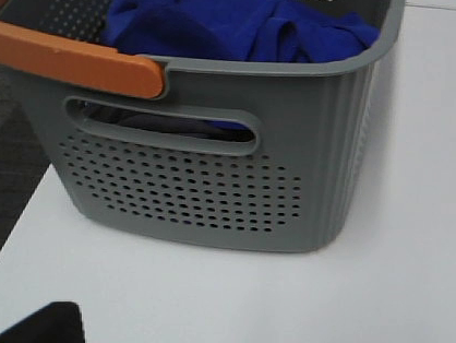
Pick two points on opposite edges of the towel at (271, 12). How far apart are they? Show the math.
Physical size ~ 24.7 cm
Endpoints: (111, 2), (363, 19)
Size in pixels = sqrt((363 - 111)**2 + (19 - 2)**2) = 253 px
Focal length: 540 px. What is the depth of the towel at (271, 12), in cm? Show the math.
Distance from the camera = focal length * physical size / size in pixels = 540 * 24.7 / 253 = 52.7 cm
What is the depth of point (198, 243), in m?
0.43
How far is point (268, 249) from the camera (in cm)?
42.5
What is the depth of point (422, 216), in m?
0.46
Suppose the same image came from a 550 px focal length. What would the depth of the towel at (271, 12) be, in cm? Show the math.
Distance from the camera = focal length * physical size / size in pixels = 550 * 24.7 / 253 = 53.7 cm
